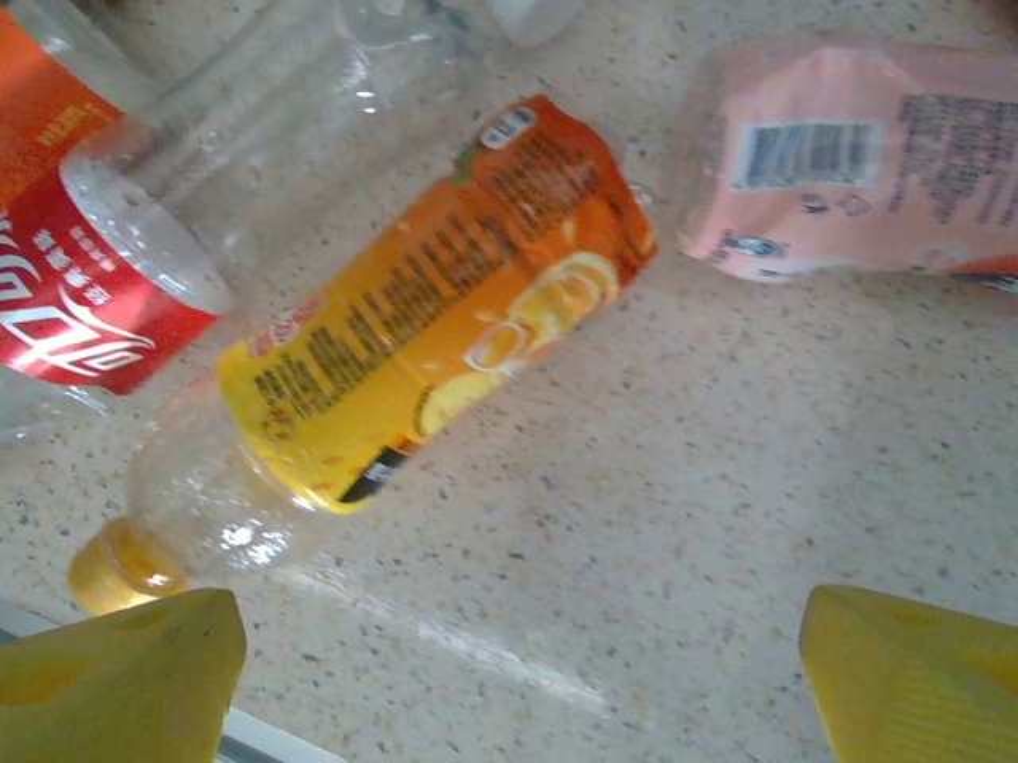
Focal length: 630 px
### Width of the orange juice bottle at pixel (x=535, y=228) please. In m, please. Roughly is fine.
0.05

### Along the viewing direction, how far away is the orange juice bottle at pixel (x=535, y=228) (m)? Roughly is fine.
0.16

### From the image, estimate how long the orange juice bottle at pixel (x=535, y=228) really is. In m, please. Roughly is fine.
0.20

